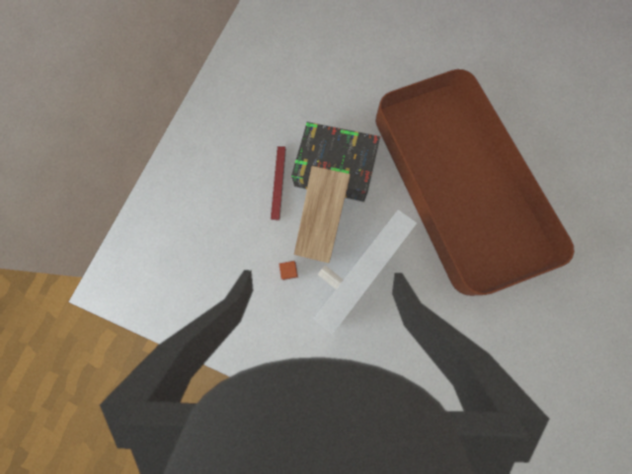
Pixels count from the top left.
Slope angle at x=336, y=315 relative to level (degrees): 0
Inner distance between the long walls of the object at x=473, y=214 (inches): 6.8
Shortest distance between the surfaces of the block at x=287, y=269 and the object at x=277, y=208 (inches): 3.0
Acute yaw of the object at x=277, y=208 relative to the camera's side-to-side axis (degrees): 87
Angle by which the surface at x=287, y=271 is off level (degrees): 0
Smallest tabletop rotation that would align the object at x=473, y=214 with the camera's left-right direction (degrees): 70
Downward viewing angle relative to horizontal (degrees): 77
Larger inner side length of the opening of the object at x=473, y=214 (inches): 14.2
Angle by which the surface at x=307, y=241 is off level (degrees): 23
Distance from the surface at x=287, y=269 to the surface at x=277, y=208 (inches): 4.2
